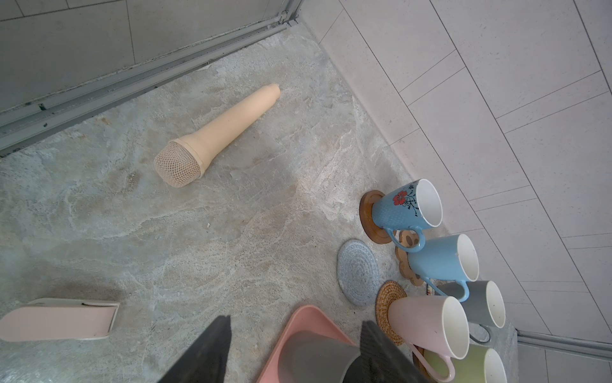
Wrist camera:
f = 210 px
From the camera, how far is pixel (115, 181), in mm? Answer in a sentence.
Seen from the camera, pixel (115, 181) lies at a depth of 240 millimetres.
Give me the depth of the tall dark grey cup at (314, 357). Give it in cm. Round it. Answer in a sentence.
The tall dark grey cup at (314, 357) is at a depth of 24 centimetres.
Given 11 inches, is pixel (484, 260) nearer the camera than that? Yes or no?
no
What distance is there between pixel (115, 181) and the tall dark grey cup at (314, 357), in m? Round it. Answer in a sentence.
Pixel (115, 181) and the tall dark grey cup at (314, 357) sit about 0.29 metres from each other.
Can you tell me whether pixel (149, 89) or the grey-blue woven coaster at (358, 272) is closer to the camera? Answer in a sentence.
Weighing pixel (149, 89) against the grey-blue woven coaster at (358, 272) for camera distance, the nearer is pixel (149, 89).
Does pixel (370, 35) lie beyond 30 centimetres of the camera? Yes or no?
yes
